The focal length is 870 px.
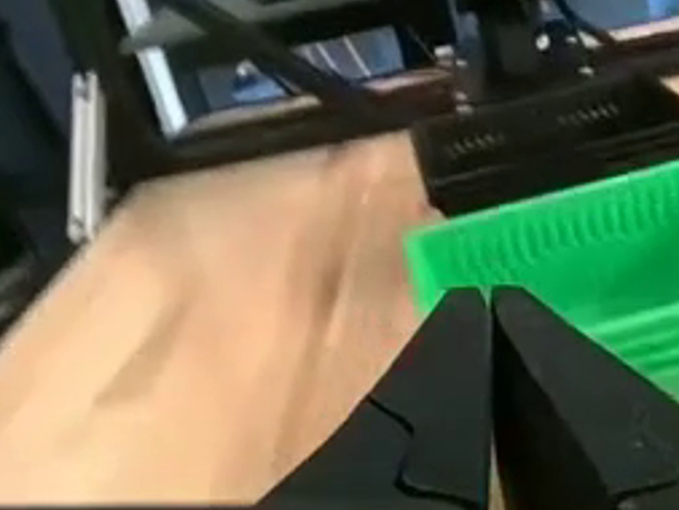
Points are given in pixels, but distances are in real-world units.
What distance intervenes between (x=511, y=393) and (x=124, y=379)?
0.441 m

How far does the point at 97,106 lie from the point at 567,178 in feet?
1.542

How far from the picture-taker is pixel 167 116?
0.833 meters

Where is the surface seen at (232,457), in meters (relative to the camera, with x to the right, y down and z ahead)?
(-0.048, 0.092, 0.414)

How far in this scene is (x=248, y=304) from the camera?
1.777ft

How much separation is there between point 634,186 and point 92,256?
44.3 cm

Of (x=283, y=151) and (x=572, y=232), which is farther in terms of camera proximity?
(x=283, y=151)

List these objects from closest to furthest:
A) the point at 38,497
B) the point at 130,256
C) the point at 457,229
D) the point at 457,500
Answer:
the point at 457,500, the point at 457,229, the point at 38,497, the point at 130,256

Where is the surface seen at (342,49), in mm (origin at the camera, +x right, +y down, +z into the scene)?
(5, -282, 1172)

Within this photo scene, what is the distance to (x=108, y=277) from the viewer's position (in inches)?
25.05

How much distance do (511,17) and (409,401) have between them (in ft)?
2.217

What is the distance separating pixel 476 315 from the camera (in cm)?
9.4

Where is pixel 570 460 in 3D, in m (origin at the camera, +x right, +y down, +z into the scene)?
(0.019, 0.016, 0.070)

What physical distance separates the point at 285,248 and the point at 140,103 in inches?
10.74

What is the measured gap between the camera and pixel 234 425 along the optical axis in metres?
0.435

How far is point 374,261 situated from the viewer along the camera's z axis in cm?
54.8

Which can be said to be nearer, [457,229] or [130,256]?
[457,229]

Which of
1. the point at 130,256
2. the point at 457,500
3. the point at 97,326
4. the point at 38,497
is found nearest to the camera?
the point at 457,500

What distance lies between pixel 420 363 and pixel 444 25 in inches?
42.04

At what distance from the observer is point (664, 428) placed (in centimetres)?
6.8

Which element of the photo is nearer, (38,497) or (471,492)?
(471,492)

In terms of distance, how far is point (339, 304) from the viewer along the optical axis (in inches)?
20.28

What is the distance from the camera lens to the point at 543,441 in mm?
77
